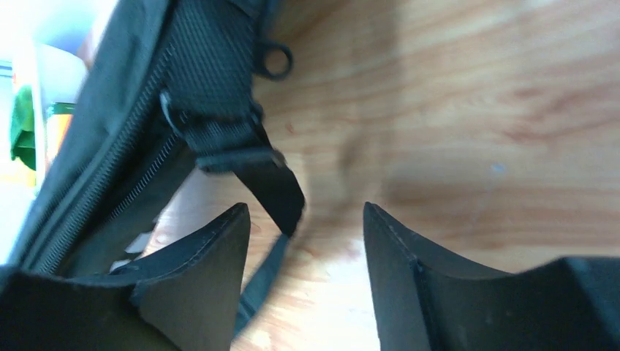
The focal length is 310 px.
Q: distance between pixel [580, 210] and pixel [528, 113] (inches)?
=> Approx. 1.5in
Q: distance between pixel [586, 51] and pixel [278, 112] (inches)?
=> Approx. 6.0in
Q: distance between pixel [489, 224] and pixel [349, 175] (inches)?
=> Approx. 2.8in
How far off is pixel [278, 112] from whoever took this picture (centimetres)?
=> Approx. 20.7cm
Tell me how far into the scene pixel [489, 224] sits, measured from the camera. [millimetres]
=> Approx. 123mm
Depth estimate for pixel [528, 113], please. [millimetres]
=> Approx. 113mm
